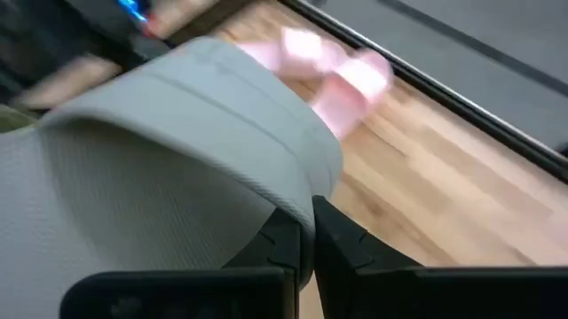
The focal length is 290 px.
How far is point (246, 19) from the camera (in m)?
0.703
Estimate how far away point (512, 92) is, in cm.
152.1
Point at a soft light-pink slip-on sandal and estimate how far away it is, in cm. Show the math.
Location: (356, 85)
Edge pixels: (334, 71), (371, 108)
Size in the image = √((371 − 334)² + (108 − 71)²) = 52 px
Real size ≈ 9.5 cm
Depth = focal length × real size ÷ size in the image = 290 × 9.5 ÷ 52 = 53.0 cm
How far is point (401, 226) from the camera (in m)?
0.458
